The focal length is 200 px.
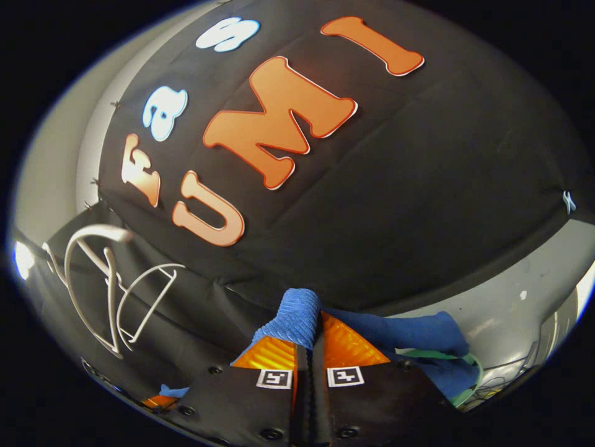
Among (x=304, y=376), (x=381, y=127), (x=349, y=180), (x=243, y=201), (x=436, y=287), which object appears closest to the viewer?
(x=304, y=376)

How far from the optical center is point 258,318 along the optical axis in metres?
0.894

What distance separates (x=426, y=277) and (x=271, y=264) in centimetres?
70.6

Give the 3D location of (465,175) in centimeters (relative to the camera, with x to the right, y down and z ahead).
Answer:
(57.2, -19.3, 48.5)

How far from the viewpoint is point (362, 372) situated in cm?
6.1

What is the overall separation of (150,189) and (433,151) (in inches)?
43.82

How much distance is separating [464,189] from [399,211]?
11.01 inches

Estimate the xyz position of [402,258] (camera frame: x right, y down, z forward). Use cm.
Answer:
(42.2, 15.9, 71.0)

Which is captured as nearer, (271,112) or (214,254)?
(271,112)

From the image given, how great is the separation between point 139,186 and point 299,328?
0.998 metres

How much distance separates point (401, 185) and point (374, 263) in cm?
36.6

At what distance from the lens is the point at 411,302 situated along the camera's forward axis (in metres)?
0.857

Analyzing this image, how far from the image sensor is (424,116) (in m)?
0.421

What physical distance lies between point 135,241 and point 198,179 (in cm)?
64.9

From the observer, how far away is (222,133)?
554mm

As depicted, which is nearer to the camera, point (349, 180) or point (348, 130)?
point (348, 130)

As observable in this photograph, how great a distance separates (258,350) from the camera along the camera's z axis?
0.090 meters

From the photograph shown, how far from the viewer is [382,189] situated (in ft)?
1.906

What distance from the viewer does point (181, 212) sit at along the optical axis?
74.0cm

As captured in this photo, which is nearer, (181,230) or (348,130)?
(348,130)

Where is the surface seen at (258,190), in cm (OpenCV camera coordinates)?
(-12.9, -12.5, 64.4)

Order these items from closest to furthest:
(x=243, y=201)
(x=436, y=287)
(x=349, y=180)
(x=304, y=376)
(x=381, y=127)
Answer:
(x=304, y=376) → (x=381, y=127) → (x=349, y=180) → (x=243, y=201) → (x=436, y=287)

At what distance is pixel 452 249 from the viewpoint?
647 mm
